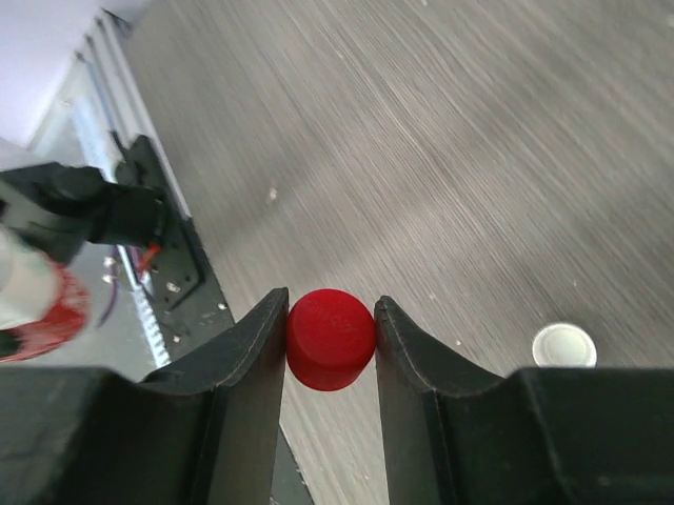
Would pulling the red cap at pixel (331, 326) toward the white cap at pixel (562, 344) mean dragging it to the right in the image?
yes
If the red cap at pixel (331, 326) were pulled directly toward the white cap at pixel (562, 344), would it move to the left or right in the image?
right
